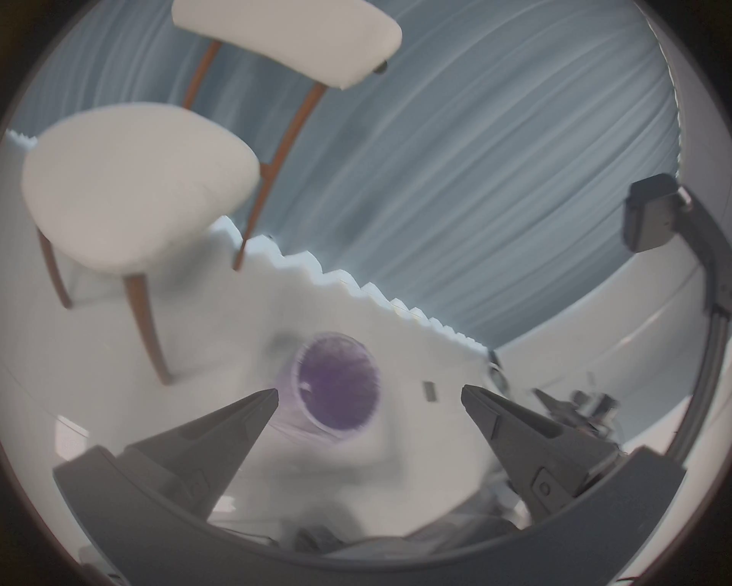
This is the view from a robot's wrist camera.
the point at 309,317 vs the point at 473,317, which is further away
point at 473,317
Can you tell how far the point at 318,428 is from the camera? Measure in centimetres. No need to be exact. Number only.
31
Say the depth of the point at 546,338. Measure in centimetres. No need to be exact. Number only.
151
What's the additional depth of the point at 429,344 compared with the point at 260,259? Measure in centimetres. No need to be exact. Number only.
51
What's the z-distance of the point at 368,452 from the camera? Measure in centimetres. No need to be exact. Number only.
57
